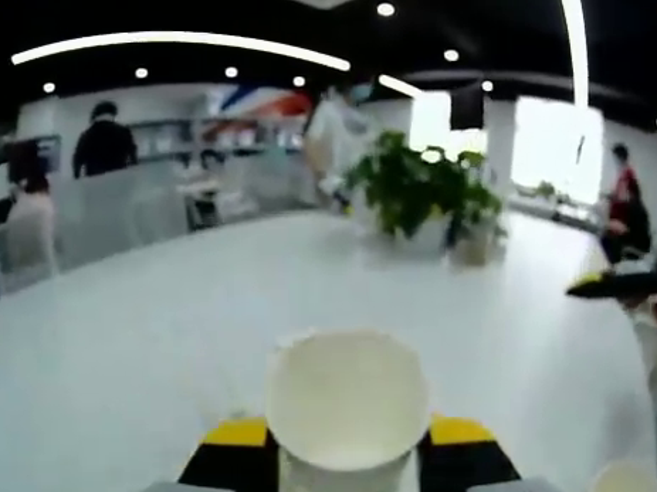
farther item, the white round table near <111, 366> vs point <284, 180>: Point <284, 180>
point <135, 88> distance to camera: 3.6 metres
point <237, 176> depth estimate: 2.5 metres
